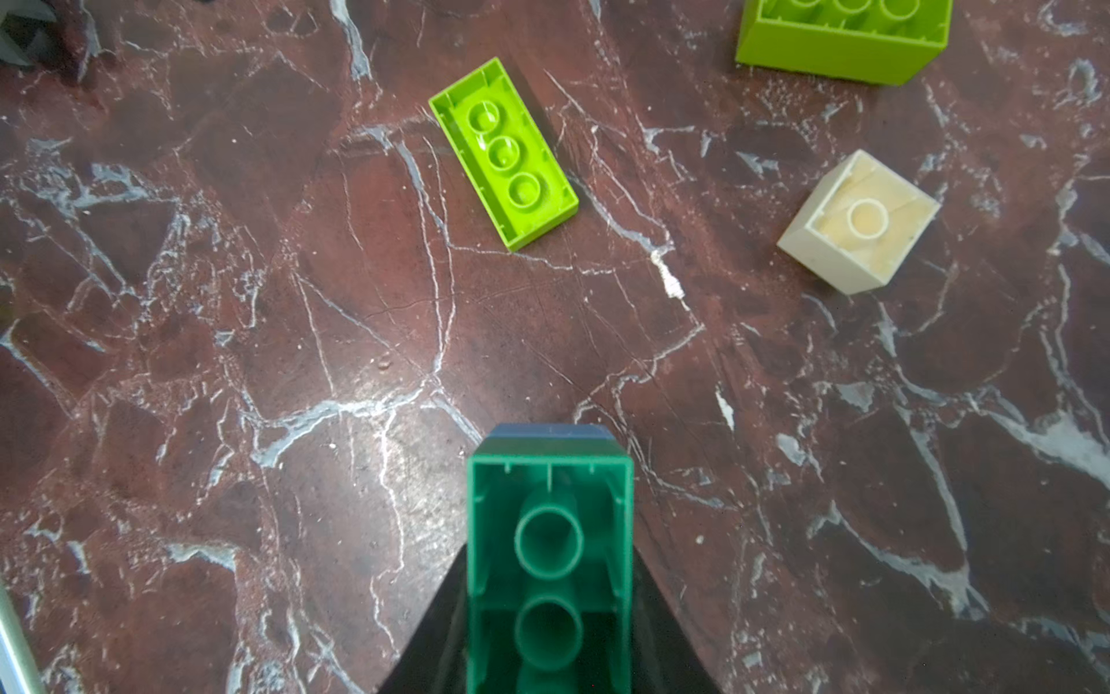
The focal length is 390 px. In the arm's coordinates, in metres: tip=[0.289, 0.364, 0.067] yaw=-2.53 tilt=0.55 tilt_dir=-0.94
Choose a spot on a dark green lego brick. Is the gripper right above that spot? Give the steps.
Dark green lego brick: at (550, 480)
Where the gripper would land: (548, 563)
Offset right in the image ≈ 0.000 m
Offset up in the image ≈ 0.022 m
Image right, in the arm's axes = (cos(yaw), sin(yaw)) = (cos(-2.53), sin(-2.53)) = (-0.819, -0.574)
Image up, in the arm's axes = (-sin(yaw), cos(yaw)) = (0.574, -0.819)
Move = offset right × image right + offset up × image up = 0.000 × (-0.819, -0.574) + 0.022 × (0.574, -0.819) = (0.013, -0.018) m
New position = tip + move = (0.289, 0.364) + (0.013, -0.018) = (0.302, 0.346) m
Length of the move = √(0.013² + (-0.018)²) = 0.022 m
Lined up (within 0.02 m)? 0.022 ≥ 0.02, so no
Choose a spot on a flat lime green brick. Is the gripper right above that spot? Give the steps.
Flat lime green brick: at (504, 154)
Where the gripper would land: (548, 563)
Offset right in the image ≈ -0.019 m
Offset up in the image ≈ 0.124 m
Image right, in the arm's axes = (cos(yaw), sin(yaw)) = (cos(-2.53), sin(-2.53)) = (-0.819, -0.574)
Image up, in the arm's axes = (-sin(yaw), cos(yaw)) = (0.574, -0.819)
Move = offset right × image right + offset up × image up = -0.019 × (-0.819, -0.574) + 0.124 × (0.574, -0.819) = (0.087, -0.091) m
New position = tip + move = (0.289, 0.364) + (0.087, -0.091) = (0.376, 0.273) m
Length of the move = √(0.087² + (-0.091)²) = 0.126 m
Lined up (within 0.02 m)? 0.126 ≥ 0.02, so no
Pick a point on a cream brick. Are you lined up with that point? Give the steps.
Cream brick: at (859, 221)
Where the gripper would land: (548, 563)
Offset right in the image ≈ 0.105 m
Offset up in the image ≈ 0.092 m
Image right, in the arm's axes = (cos(yaw), sin(yaw)) = (cos(-2.53), sin(-2.53)) = (-0.819, -0.574)
Image up, in the arm's axes = (-sin(yaw), cos(yaw)) = (0.574, -0.819)
Move = offset right × image right + offset up × image up = 0.105 × (-0.819, -0.574) + 0.092 × (0.574, -0.819) = (-0.033, -0.136) m
New position = tip + move = (0.289, 0.364) + (-0.033, -0.136) = (0.256, 0.228) m
Length of the move = √((-0.033)² + (-0.136)²) = 0.140 m
Lined up (within 0.02 m)? 0.140 ≥ 0.02, so no
